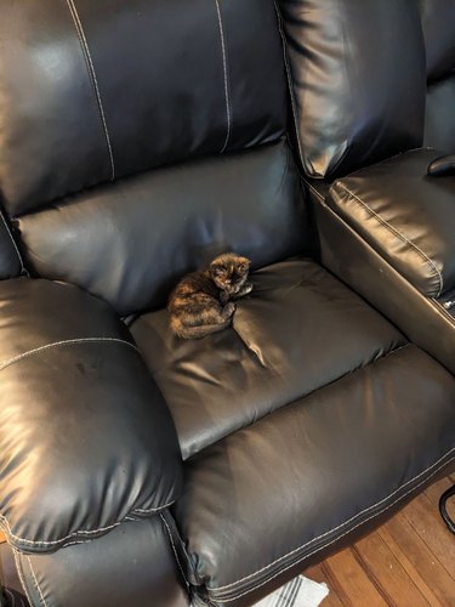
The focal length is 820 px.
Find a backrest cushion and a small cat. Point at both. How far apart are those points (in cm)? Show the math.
Backrest cushion: pixel (169, 225), depth ≈ 174.0 cm
Small cat: pixel (209, 296), depth ≈ 172.0 cm
Offset across the image ≈ 17.4 cm
Depth offset = 174.0 - 172.0 = 2.0 cm
Total distance = √(offset across the image² + depth offset²) = √(17.4² + 2.0²) = 17.5 cm
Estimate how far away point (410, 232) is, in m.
1.647
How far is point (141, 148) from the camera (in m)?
1.669
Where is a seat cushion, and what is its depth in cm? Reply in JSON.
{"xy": [262, 351], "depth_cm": 166.0}
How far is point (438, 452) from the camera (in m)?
1.557
